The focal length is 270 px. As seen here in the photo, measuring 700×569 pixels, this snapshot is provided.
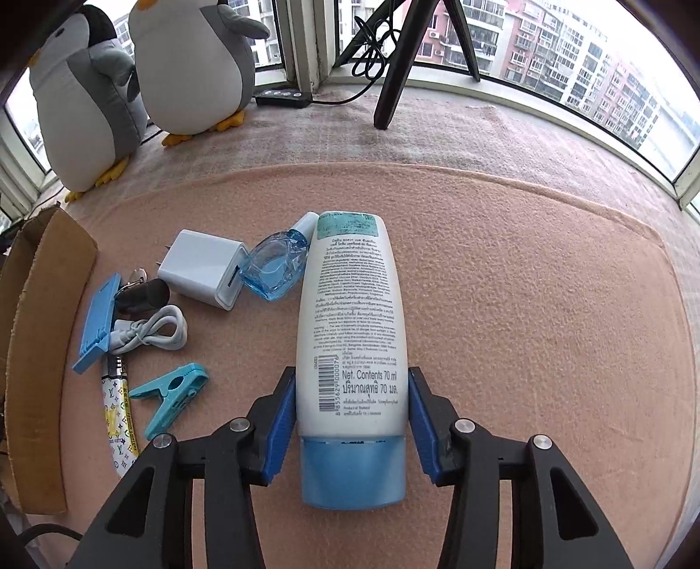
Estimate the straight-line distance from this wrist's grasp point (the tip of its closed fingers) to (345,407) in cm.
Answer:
3.8

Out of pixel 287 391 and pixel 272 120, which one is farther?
pixel 272 120

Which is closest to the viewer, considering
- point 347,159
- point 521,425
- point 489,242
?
point 521,425

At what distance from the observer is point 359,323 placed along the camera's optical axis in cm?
10.3

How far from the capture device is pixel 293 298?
0.462 ft

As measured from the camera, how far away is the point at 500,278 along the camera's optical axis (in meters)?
0.144

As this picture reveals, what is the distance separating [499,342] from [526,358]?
0.79 inches

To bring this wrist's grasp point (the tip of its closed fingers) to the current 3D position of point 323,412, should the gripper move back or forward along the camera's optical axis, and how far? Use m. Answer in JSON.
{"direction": "back", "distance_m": 0.038}

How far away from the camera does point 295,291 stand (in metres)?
0.143

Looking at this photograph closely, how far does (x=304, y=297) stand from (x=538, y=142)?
316 millimetres

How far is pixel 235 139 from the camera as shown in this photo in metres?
0.207

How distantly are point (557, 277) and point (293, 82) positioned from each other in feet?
1.107

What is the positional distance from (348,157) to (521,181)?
0.146 meters

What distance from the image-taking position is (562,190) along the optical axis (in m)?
0.183

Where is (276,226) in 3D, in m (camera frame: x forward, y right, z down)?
(0.159, -0.046, -0.048)

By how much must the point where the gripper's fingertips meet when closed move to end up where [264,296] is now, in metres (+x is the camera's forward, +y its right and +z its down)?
(0.003, -0.046, -0.040)

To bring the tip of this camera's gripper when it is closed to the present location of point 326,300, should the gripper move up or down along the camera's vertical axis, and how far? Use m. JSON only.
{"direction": "up", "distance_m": 0.038}

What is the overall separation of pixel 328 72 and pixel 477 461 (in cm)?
36.3

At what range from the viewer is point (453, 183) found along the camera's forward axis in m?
0.173

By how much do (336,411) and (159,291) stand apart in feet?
0.369

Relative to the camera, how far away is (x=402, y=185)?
0.563 ft

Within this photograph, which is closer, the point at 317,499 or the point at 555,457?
the point at 555,457

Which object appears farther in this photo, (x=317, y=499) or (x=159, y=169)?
(x=159, y=169)

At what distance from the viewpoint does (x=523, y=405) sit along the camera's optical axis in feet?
0.379

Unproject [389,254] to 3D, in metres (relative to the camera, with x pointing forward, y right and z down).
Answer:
(0.126, 0.018, -0.023)

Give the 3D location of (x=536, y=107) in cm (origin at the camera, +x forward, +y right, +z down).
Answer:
(23.5, 26.0, -27.4)

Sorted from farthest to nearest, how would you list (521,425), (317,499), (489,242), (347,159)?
(347,159) > (489,242) > (521,425) > (317,499)
